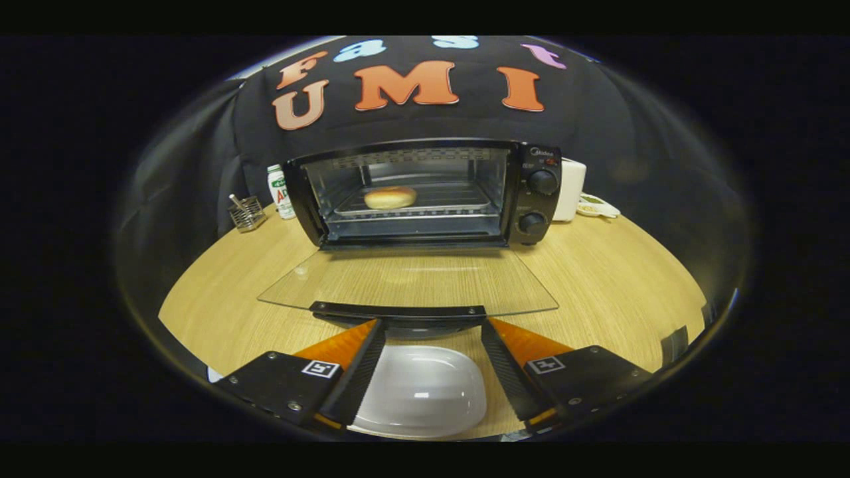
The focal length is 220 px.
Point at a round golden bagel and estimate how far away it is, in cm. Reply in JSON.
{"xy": [396, 196], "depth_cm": 30.9}
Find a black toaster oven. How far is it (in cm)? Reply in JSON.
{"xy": [485, 181], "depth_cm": 33.5}
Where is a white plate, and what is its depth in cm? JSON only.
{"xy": [426, 399], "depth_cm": 12.9}
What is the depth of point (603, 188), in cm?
76.5
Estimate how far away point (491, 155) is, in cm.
23.3
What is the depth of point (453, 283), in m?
0.258
